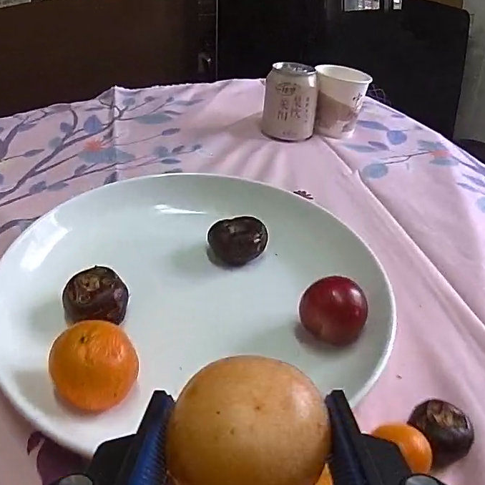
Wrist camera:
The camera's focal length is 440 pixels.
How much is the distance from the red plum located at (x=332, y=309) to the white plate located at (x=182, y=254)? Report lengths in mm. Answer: 131 mm.
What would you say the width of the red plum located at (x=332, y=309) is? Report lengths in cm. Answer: 4.2 cm.
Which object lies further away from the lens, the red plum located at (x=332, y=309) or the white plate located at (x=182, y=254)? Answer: The white plate.
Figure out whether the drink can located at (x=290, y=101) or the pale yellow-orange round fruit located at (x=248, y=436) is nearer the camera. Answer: The pale yellow-orange round fruit.
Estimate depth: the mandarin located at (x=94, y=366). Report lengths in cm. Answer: 20.3 cm.
